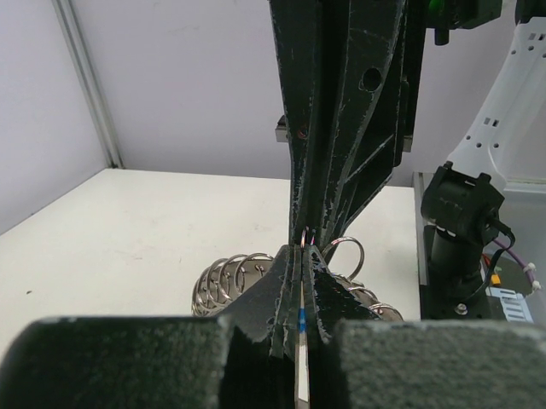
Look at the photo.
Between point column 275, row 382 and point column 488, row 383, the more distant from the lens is point column 275, row 382.
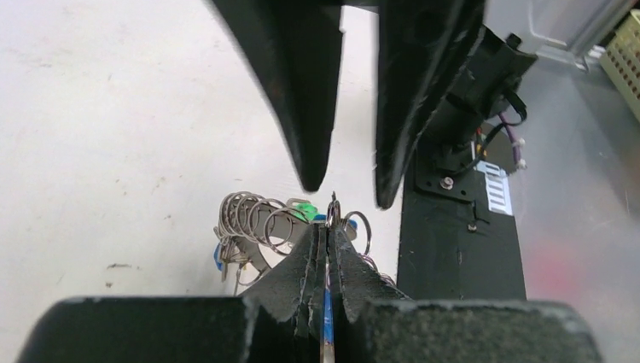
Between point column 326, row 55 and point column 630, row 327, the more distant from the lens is point column 630, row 327.
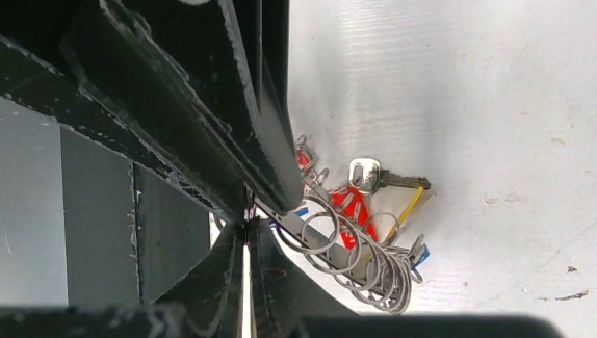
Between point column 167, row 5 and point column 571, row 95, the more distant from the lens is point column 571, row 95.
